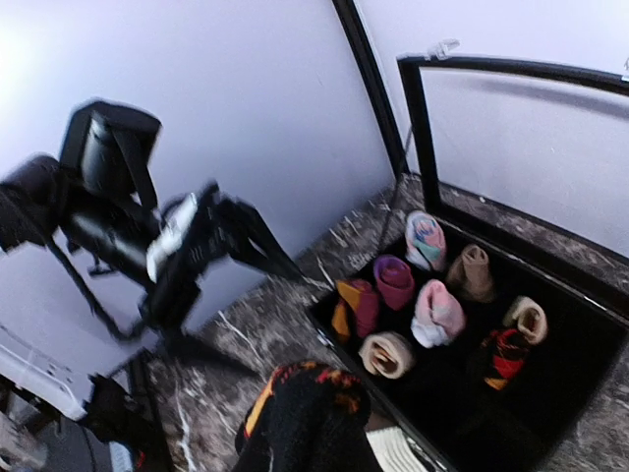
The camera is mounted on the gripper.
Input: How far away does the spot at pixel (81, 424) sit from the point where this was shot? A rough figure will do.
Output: ~356 mm
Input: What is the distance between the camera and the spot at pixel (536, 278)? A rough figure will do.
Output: ~344 mm
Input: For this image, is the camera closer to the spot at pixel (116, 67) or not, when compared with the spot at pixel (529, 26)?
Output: no
